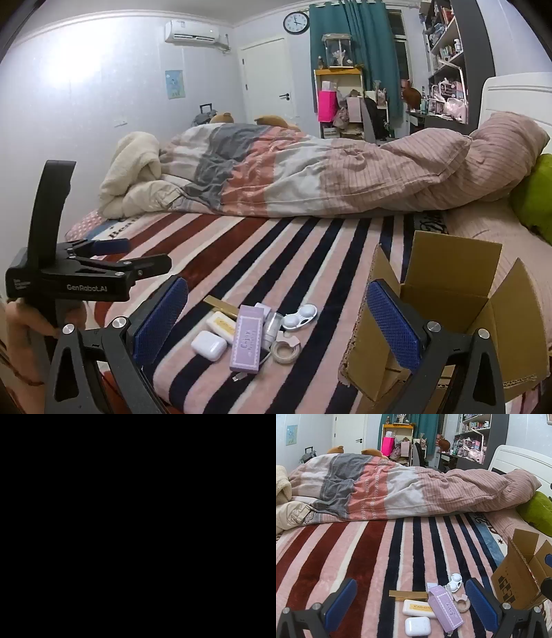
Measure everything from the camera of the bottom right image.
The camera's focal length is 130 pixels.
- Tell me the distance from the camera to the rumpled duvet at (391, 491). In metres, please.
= 0.500
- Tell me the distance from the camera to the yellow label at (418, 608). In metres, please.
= 0.226
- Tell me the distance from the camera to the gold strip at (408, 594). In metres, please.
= 0.251
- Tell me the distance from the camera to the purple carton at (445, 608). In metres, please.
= 0.206
